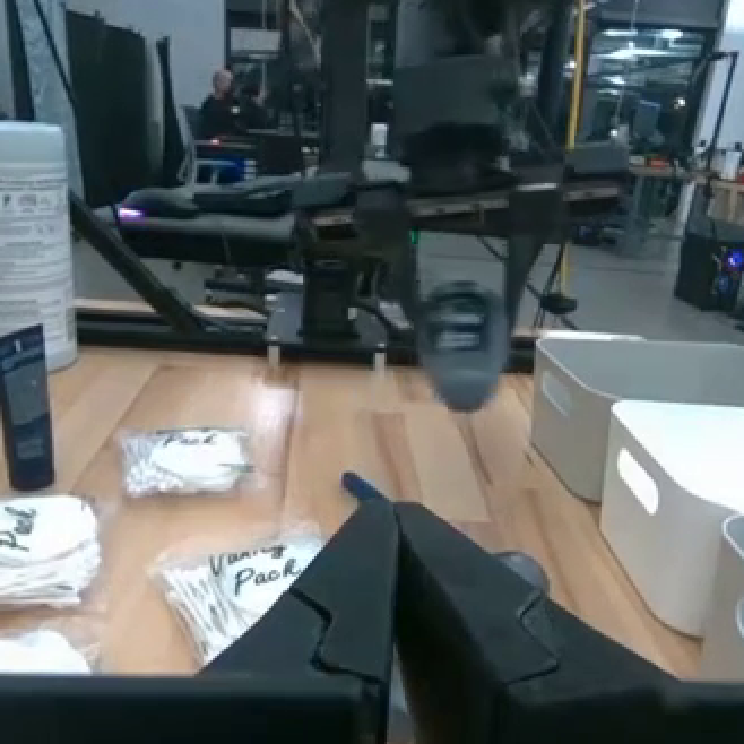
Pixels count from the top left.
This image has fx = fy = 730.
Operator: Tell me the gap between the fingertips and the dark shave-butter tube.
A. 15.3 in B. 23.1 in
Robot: A
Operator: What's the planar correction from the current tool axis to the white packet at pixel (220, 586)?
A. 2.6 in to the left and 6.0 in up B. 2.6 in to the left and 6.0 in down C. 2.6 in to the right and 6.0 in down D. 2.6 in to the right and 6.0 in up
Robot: B
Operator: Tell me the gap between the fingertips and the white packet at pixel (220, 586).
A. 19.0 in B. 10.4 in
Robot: B
